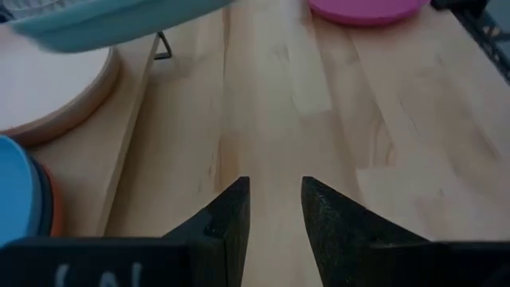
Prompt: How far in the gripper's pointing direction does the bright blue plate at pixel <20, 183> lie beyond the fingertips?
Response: 0.081m

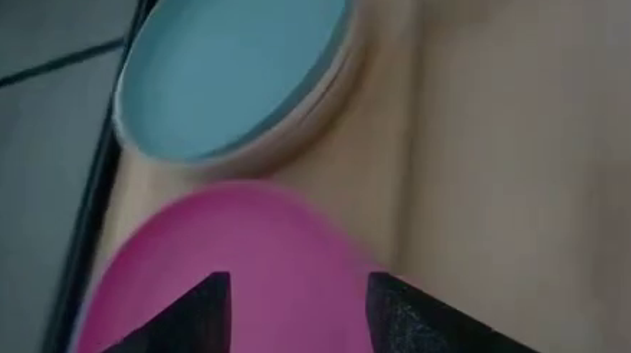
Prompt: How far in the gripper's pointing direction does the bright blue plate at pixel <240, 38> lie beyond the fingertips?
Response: 0.237m

